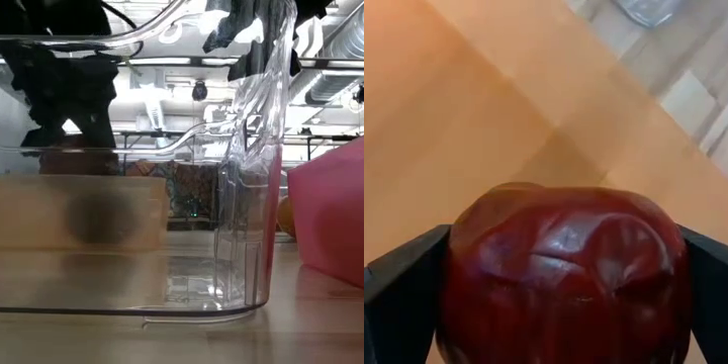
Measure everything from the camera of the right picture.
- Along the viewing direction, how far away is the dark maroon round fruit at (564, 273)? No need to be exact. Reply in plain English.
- That's 7 cm.
